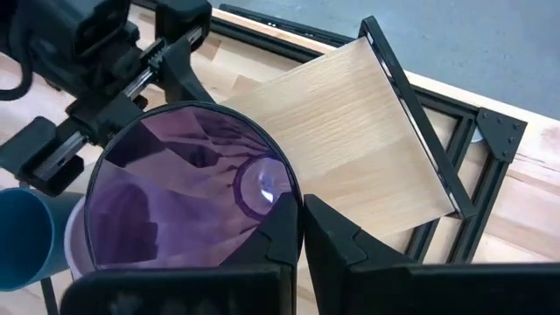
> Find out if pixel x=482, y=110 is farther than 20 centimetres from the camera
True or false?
true
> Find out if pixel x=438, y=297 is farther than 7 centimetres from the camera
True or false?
false
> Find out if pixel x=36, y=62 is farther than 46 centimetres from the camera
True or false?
false
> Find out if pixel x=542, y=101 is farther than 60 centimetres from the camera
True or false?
true
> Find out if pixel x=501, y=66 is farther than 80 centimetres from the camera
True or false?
true
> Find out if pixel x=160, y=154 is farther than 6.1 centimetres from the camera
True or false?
true
